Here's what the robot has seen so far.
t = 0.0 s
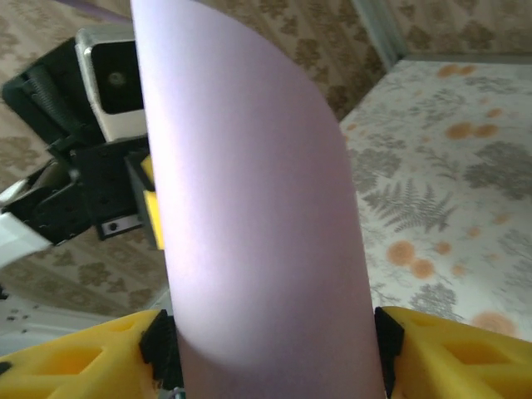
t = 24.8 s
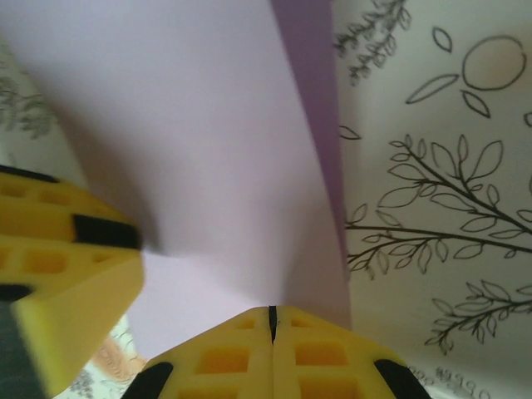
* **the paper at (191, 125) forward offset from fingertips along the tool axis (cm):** 2.2
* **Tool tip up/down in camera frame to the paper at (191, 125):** up
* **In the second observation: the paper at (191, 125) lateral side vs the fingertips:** left
